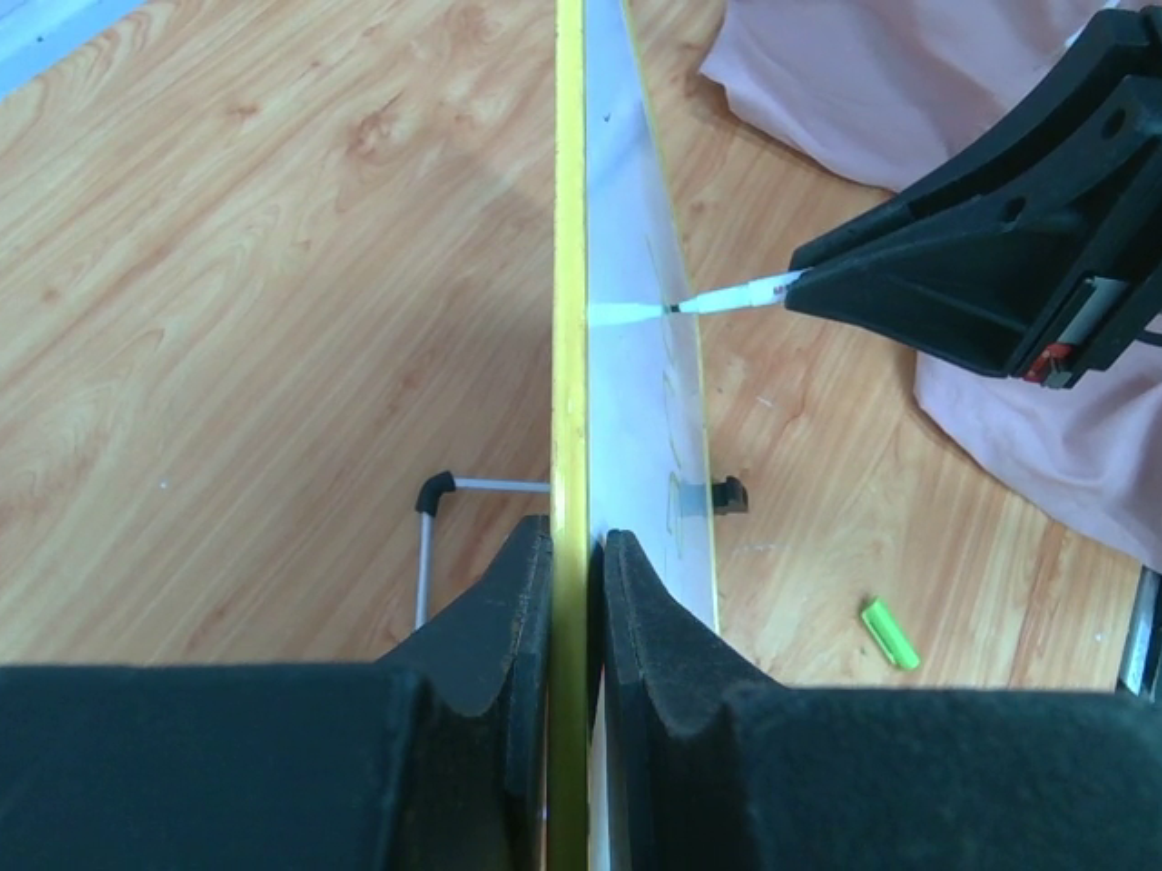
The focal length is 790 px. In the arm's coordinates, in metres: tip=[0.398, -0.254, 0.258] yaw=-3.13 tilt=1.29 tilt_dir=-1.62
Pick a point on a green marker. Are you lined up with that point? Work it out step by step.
Green marker: at (881, 625)
Where the gripper would land if lowered vertically: (578, 540)
Offset right in the image ≈ 0.223 m
Offset up in the image ≈ 0.040 m (as if seen from straight overhead; perspective puts the point's pixel below the landing spot)
Image right, in the arm's axes = (cos(yaw), sin(yaw)) = (cos(-3.13), sin(-3.13)) = (-1.000, -0.012)
Image up, in the arm's axes = (-sin(yaw), cos(yaw)) = (0.012, -1.000)
Move = offset right * image right + offset up * image up = 0.223 * (-1.000, -0.012) + 0.040 * (0.012, -1.000) = (-0.223, -0.043) m
New position = tip + move = (0.398, -0.254) + (-0.223, -0.043) = (0.175, -0.297) m
Length of the move = sqrt((-0.223)^2 + (-0.043)^2) = 0.227 m
Lined up (within 0.02 m)? 0.227 >= 0.02, so no
